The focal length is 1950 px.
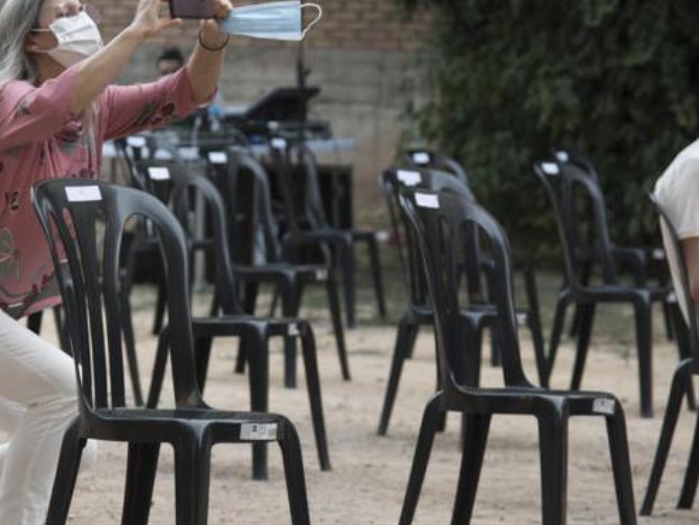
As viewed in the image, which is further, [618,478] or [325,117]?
[325,117]

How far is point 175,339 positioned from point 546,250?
37.0ft

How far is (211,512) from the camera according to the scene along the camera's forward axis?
19.2 feet

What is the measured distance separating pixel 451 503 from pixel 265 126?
7.41m

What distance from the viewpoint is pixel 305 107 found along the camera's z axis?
14.0 metres

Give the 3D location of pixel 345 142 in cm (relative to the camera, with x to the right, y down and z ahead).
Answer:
(-3, -85, 1384)

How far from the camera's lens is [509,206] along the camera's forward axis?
49.7 feet

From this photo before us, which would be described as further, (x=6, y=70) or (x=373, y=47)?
(x=373, y=47)

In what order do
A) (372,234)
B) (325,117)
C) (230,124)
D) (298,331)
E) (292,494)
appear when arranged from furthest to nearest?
(325,117) > (230,124) > (372,234) > (298,331) > (292,494)

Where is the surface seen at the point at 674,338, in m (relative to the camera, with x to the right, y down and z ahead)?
(1.81, 0.42, 10.97)

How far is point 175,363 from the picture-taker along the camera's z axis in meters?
4.29

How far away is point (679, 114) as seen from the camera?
45.4ft

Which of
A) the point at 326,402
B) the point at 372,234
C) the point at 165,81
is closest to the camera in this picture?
the point at 165,81

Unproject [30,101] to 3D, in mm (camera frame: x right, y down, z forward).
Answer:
(-732, -370, 4446)

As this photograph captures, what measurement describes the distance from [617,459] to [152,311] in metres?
7.35

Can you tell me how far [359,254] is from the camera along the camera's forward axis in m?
15.8

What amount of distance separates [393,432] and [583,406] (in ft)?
9.81

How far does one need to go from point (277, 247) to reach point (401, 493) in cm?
322

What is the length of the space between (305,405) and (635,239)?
6438 millimetres

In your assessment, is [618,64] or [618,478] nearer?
[618,478]

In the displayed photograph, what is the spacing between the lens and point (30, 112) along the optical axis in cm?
444

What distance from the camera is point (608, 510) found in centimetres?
618

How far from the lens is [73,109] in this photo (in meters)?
4.42
